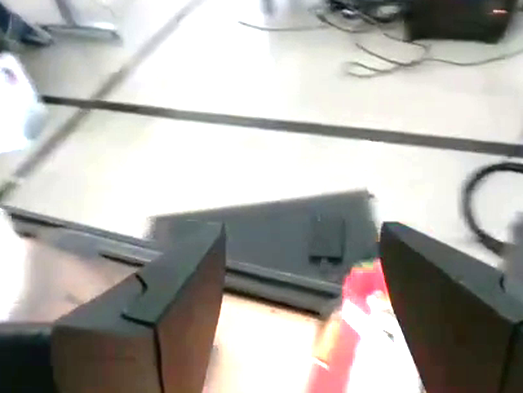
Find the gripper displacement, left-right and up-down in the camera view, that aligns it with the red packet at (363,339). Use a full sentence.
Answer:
Pointing the fingers straight at the red packet at (363,339) calls for a shift of 2.7 centimetres to the right and 5.8 centimetres down.
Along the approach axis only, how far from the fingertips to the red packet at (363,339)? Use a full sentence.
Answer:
For the fingertips to be even with the red packet at (363,339), the arm must advance 2.6 centimetres.
